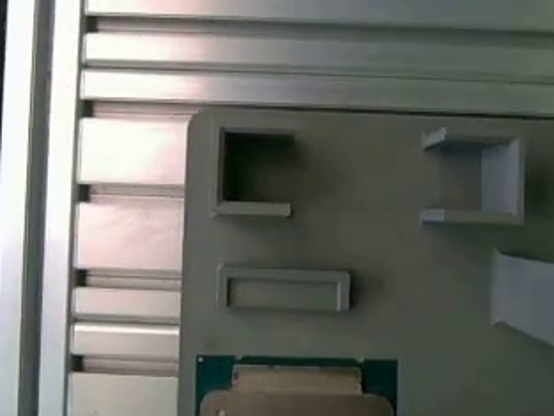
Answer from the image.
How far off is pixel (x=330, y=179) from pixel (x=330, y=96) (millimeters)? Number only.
39
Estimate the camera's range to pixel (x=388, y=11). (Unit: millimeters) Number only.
327
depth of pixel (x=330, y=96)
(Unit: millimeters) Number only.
327
